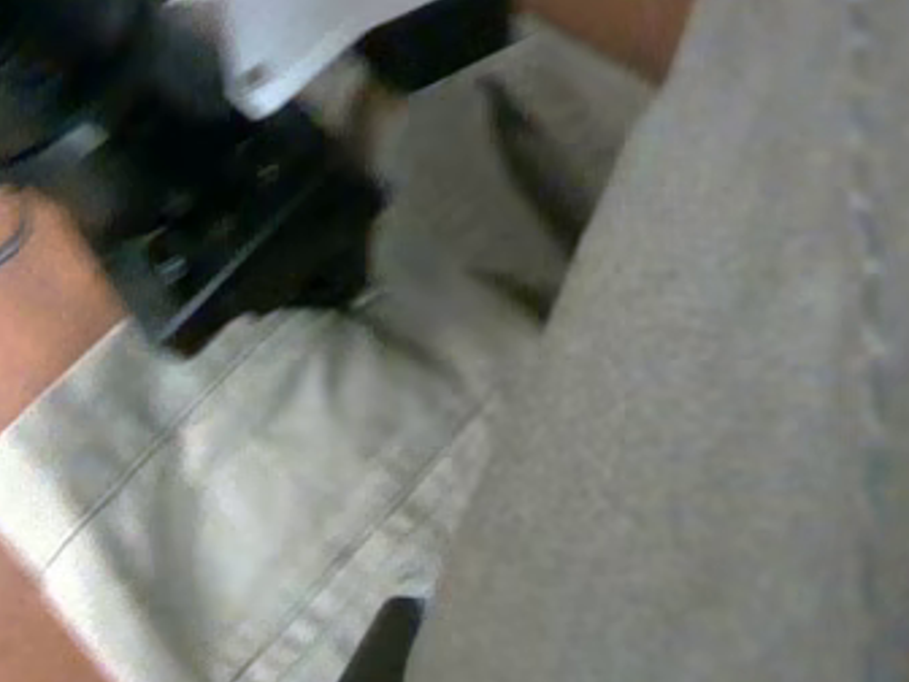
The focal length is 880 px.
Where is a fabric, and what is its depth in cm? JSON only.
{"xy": [220, 493], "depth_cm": 30.1}
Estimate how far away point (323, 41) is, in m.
0.211
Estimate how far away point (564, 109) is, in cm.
33.2
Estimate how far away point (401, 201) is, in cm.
32.3
